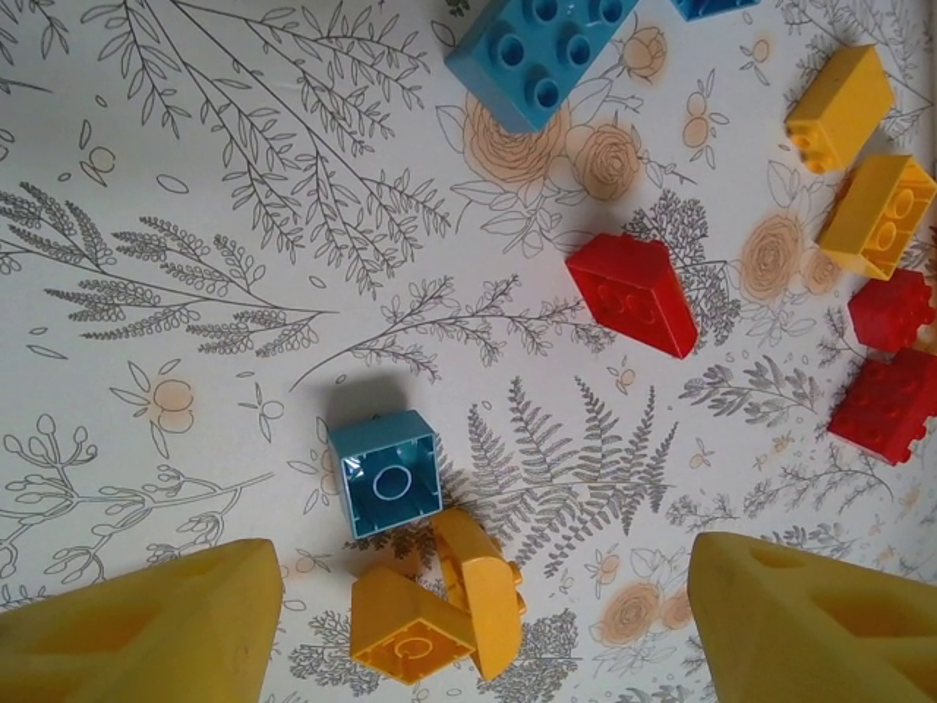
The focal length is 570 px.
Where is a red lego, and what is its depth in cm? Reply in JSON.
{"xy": [625, 279], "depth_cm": 18.5}
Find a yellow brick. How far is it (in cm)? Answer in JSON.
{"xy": [846, 98], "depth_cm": 23.1}
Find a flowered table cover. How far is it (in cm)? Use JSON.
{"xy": [274, 237], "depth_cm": 16.9}
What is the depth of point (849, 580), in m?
0.072
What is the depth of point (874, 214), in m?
0.251
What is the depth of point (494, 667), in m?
0.222
